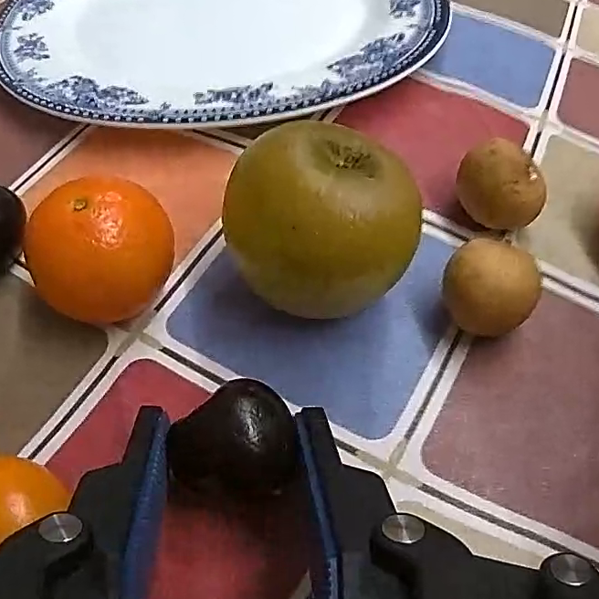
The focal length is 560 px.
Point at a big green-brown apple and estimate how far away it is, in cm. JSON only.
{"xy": [321, 219], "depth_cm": 11.8}
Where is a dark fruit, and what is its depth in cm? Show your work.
Location: (235, 436)
Edges: (168, 436), (296, 436)
Apparent size = 296 - 168 = 128 px
True size: about 2.6 cm
Distance from the camera = focal length * true size / apparent size = 560 * 2.6 / 128 = 11.4 cm
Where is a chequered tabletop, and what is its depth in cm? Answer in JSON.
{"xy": [539, 429], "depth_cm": 12.5}
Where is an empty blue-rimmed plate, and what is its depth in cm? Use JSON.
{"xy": [228, 20], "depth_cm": 23.8}
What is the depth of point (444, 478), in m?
0.121
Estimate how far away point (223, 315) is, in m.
0.153
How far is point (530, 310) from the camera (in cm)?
13.1
